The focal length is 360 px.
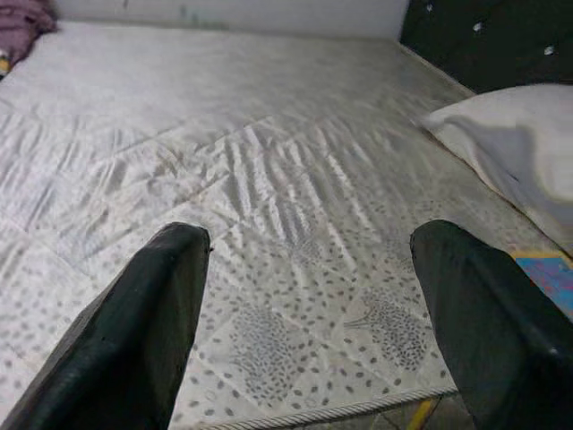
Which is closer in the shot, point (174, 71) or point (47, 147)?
point (47, 147)

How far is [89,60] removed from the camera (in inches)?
38.15

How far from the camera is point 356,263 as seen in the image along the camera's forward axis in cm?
50.7

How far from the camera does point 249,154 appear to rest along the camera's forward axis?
69.6cm

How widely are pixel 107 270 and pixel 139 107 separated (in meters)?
0.47

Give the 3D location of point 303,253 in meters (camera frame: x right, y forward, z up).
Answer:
(0.023, 0.511, -0.057)

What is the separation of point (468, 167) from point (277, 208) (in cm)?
44.2

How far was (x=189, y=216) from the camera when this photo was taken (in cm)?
54.5

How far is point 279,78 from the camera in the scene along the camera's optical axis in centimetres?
101.7

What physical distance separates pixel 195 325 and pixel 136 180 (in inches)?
21.96

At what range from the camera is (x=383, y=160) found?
2.410ft

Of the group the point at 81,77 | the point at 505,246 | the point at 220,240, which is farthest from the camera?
the point at 81,77

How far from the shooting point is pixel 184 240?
3.35 inches

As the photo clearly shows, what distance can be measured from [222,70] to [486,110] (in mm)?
678

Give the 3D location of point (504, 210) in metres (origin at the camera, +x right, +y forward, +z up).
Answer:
(0.392, 0.652, 0.003)

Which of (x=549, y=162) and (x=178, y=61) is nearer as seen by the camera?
(x=549, y=162)

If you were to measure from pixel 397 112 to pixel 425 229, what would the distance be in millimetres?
904

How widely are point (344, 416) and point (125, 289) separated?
35.6cm

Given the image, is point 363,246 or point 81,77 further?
point 81,77

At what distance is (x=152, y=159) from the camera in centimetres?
64.9

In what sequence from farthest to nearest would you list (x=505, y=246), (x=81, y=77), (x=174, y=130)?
(x=81, y=77) > (x=174, y=130) > (x=505, y=246)

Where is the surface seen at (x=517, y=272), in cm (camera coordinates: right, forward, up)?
(4.5, 7.1, -1.2)

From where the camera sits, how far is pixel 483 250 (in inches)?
3.09
